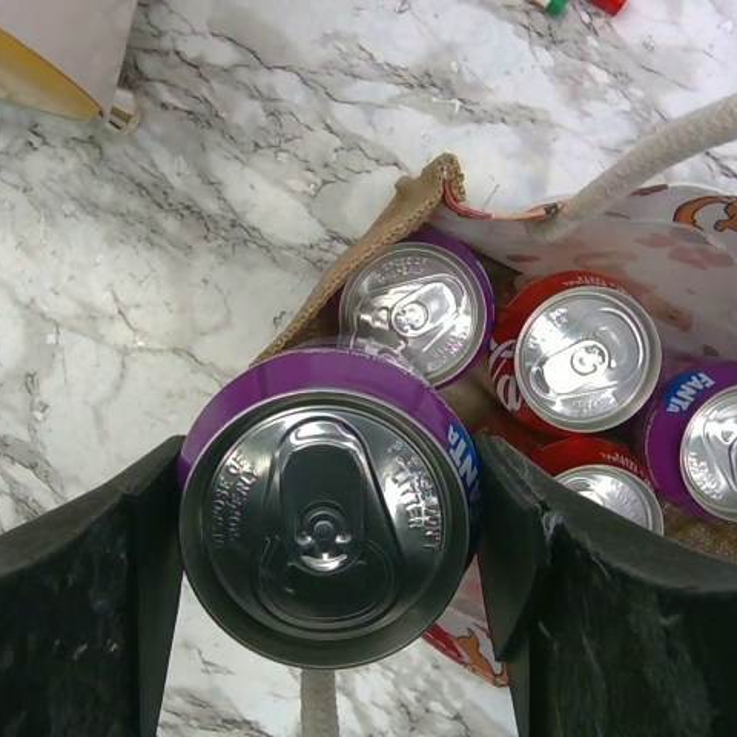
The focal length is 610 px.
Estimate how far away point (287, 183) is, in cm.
32.7
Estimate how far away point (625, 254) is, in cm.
23.8
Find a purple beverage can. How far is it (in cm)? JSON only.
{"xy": [330, 467], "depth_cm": 11.3}
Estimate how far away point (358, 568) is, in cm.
11.3
